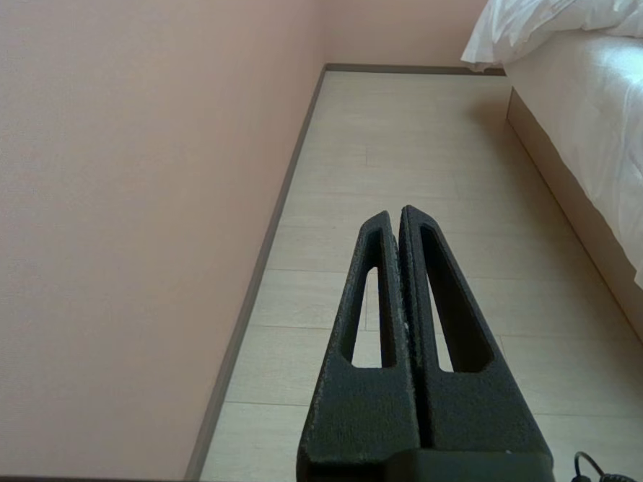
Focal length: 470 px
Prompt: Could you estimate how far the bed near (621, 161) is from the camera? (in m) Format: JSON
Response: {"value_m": 0.736}

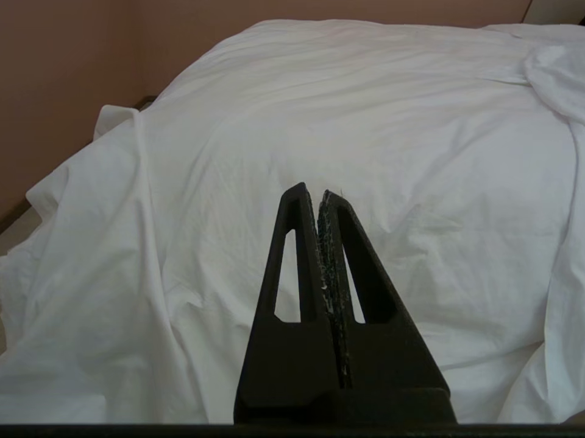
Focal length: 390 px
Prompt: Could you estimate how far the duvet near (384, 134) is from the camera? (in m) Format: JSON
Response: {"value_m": 0.509}

